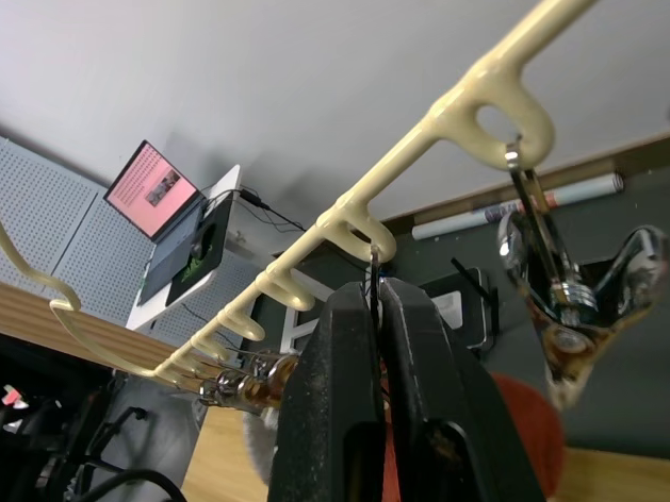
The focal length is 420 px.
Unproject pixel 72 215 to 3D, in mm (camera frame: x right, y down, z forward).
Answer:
(-897, -122, 1414)

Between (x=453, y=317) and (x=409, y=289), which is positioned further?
(x=453, y=317)

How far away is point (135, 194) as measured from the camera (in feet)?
3.944

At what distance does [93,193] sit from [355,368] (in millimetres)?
1659

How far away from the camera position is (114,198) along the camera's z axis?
1224 millimetres

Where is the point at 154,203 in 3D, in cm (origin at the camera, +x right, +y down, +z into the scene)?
(-52.5, -13.8, 121.1)

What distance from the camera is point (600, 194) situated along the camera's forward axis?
1035 mm

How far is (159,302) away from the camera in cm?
110.9

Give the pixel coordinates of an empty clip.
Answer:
(560, 305)

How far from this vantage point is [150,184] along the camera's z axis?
3.847ft

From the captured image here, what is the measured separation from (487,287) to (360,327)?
1098 millimetres

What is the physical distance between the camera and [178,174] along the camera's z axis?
1142 mm

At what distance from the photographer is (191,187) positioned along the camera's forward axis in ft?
3.798

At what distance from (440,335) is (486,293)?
104.6 cm

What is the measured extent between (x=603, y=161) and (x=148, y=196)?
1.210 metres

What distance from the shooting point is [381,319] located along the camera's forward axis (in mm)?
88
